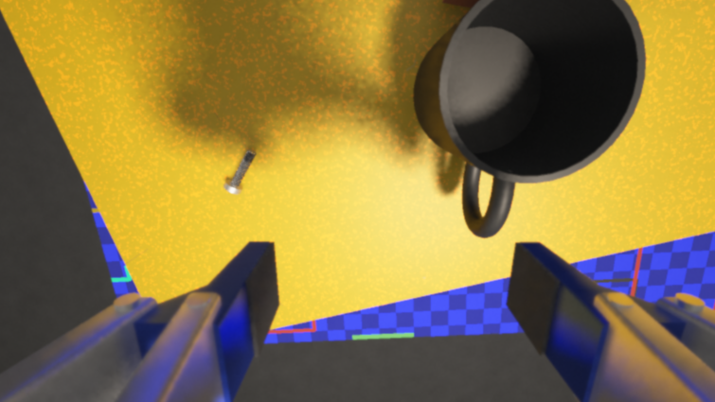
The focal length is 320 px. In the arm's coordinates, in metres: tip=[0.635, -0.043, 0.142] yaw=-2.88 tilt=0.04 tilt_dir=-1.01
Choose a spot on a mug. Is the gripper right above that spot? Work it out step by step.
Mug: at (531, 85)
Going straight down, the gripper lands at: (381, 191)
Gap right in the picture ≈ 0.088 m
Gap up in the picture ≈ 0.067 m
Picture right, in the arm's axes = (cos(yaw), sin(yaw)) = (cos(-2.88), sin(-2.88)) = (-0.966, -0.259)
Picture up, in the arm's axes = (-sin(yaw), cos(yaw)) = (0.259, -0.966)
Move = gap right × picture right + gap up × picture up = 0.088 × (-0.966, -0.259) + 0.067 × (0.259, -0.966) = (-0.068, -0.088) m
Goal = tip + move = (0.635, -0.043) + (-0.068, -0.088) = (0.567, -0.131) m
Distance to move = √((-0.068)² + (-0.088)²) = 0.111 m
Lined up (within 0.02 m)? 0.111 ≥ 0.02, so no
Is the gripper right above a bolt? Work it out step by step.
Bolt: at (240, 173)
Going straight down, the gripper lands at: (381, 191)
Gap right in the picture ≈ -0.089 m
Gap up in the picture ≈ 0.013 m
Picture right, in the arm's axes = (cos(yaw), sin(yaw)) = (cos(-2.88), sin(-2.88)) = (-0.966, -0.259)
Picture up, in the arm's axes = (-sin(yaw), cos(yaw)) = (0.259, -0.966)
Move = gap right × picture right + gap up × picture up = -0.089 × (-0.966, -0.259) + 0.013 × (0.259, -0.966) = (0.089, 0.010) m
Goal = tip + move = (0.635, -0.043) + (0.089, 0.010) = (0.724, -0.033) m
Distance to move = √(0.089² + 0.010²) = 0.090 m
Lined up (within 0.02 m)? 0.090 ≥ 0.02, so no
